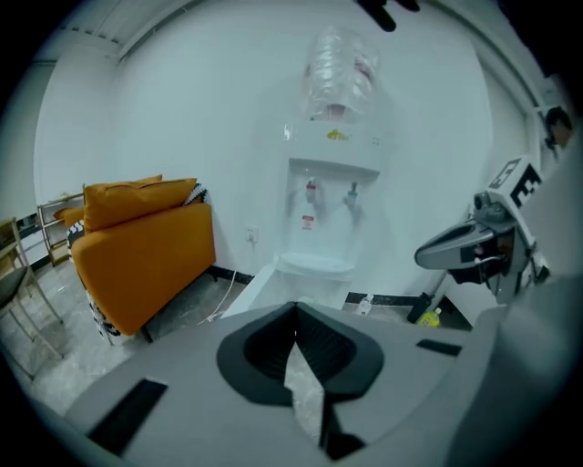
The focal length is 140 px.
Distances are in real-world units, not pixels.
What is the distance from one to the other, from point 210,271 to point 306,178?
0.937 metres

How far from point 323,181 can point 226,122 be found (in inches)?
25.27

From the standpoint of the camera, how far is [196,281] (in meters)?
0.832

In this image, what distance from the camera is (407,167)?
0.520m

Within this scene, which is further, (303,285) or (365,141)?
(303,285)

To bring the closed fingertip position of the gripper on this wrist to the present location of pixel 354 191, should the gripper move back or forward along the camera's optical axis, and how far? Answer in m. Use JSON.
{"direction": "forward", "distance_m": 0.211}

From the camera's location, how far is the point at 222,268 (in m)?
0.876

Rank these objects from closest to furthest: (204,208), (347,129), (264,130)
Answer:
(347,129) < (264,130) < (204,208)

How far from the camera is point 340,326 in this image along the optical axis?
65mm

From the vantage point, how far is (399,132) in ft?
1.539

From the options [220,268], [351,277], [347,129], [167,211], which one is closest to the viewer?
[347,129]

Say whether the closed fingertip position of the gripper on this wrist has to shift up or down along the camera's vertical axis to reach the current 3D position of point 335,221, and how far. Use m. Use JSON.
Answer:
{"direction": "up", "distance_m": 0.093}

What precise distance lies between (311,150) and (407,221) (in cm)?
64.8

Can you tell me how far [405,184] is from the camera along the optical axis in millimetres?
550

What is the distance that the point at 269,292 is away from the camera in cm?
42.0

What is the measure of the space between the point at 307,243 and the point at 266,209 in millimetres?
349

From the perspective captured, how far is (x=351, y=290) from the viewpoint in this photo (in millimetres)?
800

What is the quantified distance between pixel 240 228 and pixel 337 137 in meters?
0.652

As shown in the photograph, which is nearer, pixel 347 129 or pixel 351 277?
pixel 347 129

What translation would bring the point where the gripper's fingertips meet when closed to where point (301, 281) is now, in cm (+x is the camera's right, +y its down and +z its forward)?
(2.4, 12.0, 37.9)

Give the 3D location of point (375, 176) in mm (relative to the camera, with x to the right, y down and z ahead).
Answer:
(222, -156, 321)

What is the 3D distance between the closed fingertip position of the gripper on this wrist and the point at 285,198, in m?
0.311

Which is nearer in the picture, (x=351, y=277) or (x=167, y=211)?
(x=351, y=277)

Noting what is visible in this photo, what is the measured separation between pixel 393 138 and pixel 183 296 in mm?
1446

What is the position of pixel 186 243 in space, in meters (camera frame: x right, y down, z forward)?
(-0.526, 0.043, 0.578)

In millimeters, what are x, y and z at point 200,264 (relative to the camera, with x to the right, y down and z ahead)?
(-536, 172, 703)

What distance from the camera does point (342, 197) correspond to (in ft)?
1.244
